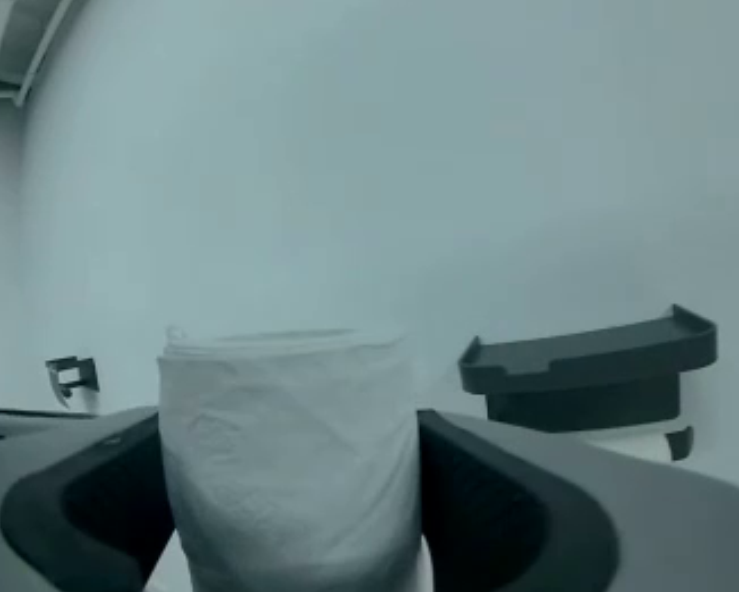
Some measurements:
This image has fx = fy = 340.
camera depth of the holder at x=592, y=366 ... 0.199 metres.
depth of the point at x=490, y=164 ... 0.300 metres.
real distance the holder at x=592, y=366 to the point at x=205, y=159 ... 0.550 metres.
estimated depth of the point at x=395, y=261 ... 0.355 metres.
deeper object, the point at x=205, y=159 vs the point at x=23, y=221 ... The point at x=23, y=221.
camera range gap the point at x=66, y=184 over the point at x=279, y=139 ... 0.428 metres.
